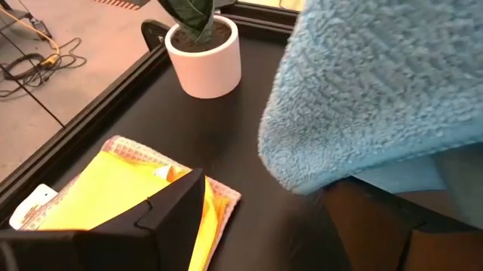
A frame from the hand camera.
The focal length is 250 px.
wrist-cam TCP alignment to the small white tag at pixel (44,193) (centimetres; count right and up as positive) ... -23.5, -9.6
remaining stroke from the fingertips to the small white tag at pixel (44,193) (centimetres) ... 13.7
